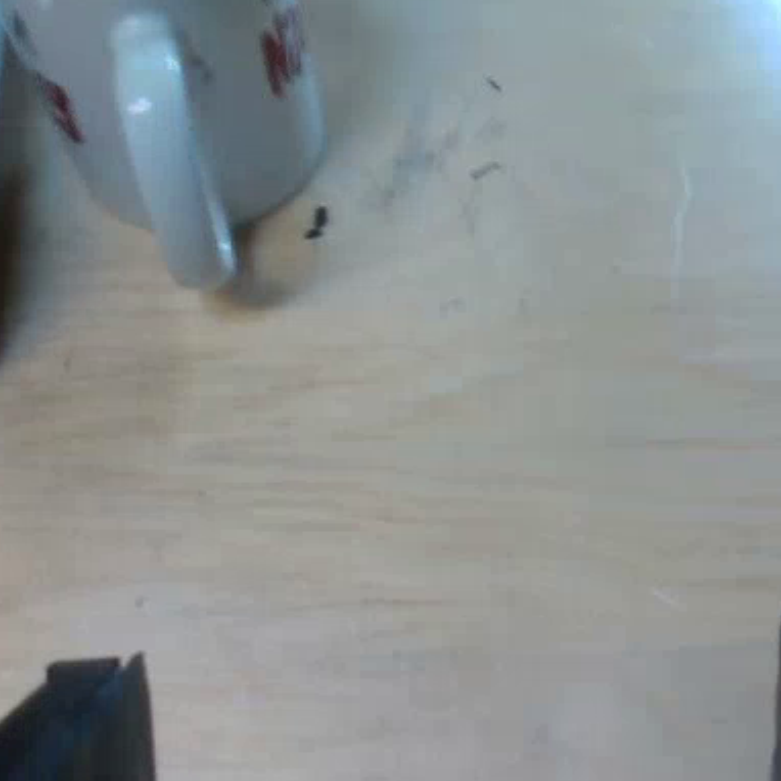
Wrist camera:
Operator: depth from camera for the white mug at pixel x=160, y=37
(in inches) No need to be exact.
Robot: approximately 12 in
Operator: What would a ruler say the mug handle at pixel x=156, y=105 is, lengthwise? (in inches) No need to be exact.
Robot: approximately 3 in
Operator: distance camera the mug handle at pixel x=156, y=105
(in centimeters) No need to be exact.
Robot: approximately 31 cm
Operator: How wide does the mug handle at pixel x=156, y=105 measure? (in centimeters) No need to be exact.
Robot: approximately 2 cm
